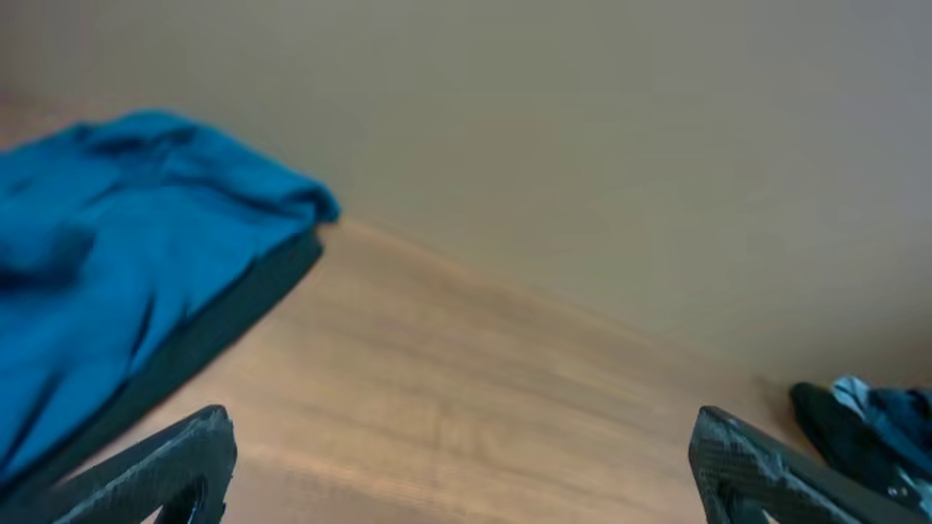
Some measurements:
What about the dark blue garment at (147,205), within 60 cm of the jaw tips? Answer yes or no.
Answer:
Yes.
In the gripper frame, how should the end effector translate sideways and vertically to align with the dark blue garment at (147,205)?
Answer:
28.4 cm left, 6.5 cm down.
